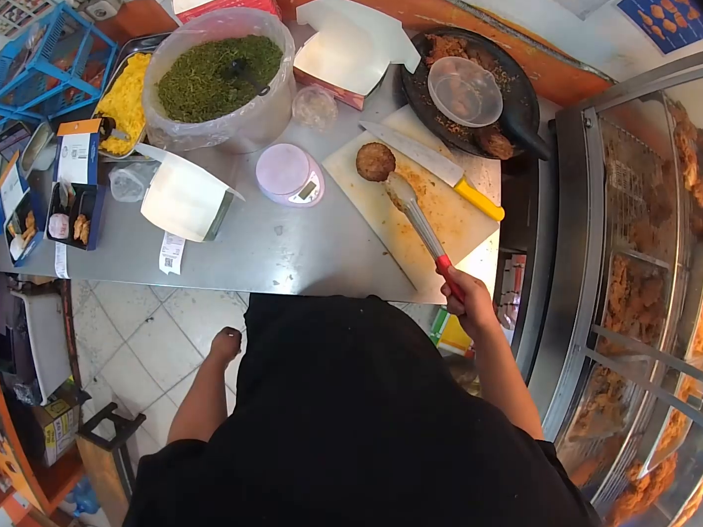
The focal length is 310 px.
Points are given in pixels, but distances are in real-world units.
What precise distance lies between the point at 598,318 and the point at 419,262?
0.448 meters

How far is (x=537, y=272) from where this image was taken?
2.262 ft

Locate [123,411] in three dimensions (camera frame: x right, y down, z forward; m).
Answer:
(-1.587, 1.021, 1.495)

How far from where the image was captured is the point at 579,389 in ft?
1.712

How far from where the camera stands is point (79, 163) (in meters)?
0.515

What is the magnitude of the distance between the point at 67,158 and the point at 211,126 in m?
0.560

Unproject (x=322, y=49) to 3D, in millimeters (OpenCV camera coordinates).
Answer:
(-53, -485, 559)

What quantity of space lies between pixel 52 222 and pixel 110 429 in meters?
1.753

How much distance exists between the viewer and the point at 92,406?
1.485 m

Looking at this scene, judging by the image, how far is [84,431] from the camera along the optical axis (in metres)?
1.045

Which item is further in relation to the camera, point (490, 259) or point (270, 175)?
point (490, 259)

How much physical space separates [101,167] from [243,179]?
394 mm

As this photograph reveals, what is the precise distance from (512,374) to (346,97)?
2.051 feet

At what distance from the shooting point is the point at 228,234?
0.627 m

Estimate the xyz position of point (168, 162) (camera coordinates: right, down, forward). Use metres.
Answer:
(-0.386, -0.228, 0.545)

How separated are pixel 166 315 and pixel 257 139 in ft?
4.409

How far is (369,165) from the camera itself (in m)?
0.593

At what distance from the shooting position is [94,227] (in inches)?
22.42

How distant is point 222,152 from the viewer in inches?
24.70

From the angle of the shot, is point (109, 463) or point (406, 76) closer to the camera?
point (406, 76)
